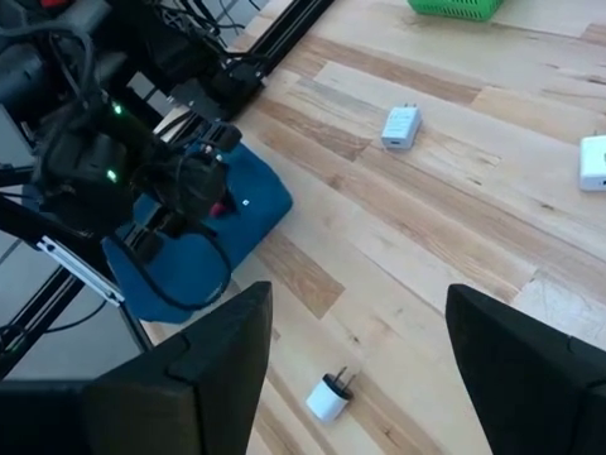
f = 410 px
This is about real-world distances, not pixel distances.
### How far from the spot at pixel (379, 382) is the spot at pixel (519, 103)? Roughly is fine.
Approximately 35 centimetres

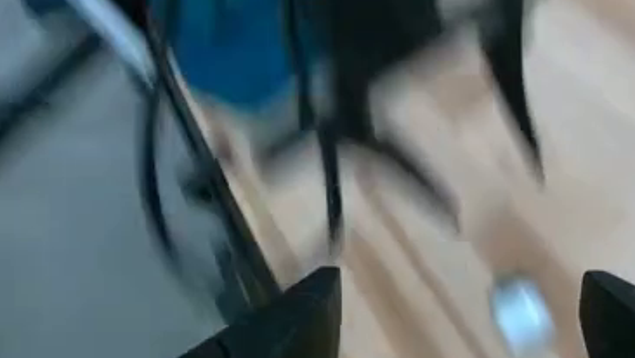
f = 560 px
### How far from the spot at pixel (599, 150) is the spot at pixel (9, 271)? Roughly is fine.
Approximately 228 centimetres

